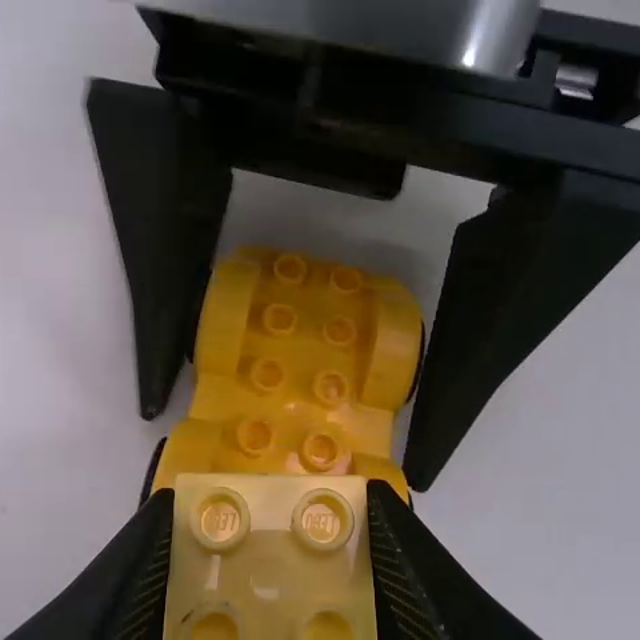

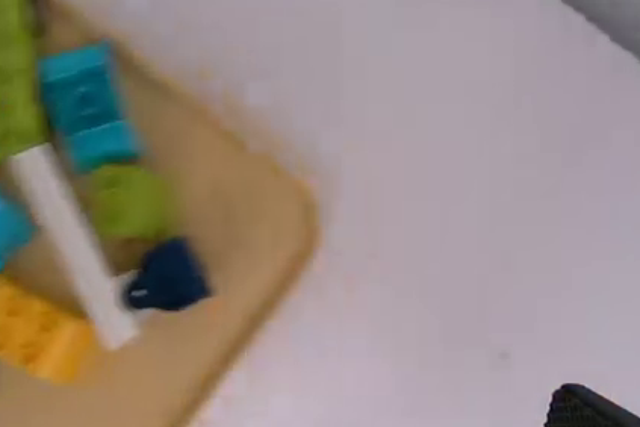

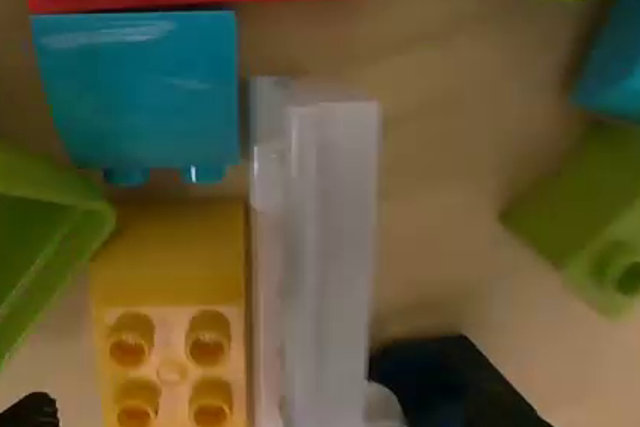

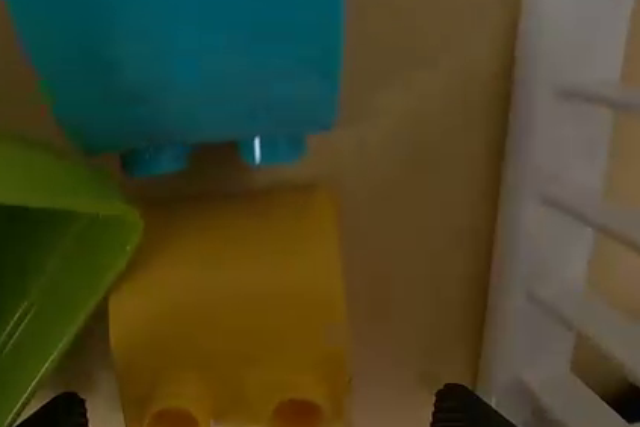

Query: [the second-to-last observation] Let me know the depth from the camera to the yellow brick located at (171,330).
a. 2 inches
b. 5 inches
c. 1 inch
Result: b.
